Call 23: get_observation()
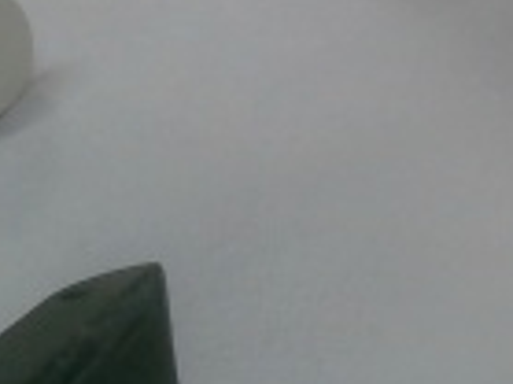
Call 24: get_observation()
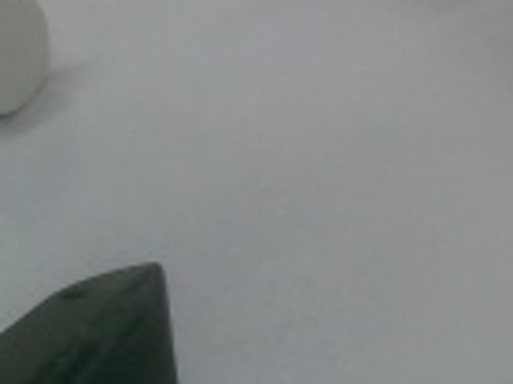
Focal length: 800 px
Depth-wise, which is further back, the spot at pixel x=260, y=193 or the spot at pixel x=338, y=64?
The spot at pixel x=338, y=64
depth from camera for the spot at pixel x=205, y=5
Approximately 217mm
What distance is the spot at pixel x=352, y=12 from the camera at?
Approximately 212mm
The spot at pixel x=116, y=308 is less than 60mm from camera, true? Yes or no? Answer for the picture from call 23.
No
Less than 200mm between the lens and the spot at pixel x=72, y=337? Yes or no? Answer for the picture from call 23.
Yes
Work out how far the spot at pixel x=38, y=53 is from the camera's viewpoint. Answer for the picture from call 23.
Approximately 207mm
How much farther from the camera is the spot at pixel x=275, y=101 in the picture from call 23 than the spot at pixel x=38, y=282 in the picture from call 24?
30mm
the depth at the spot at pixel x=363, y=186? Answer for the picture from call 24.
Approximately 171mm
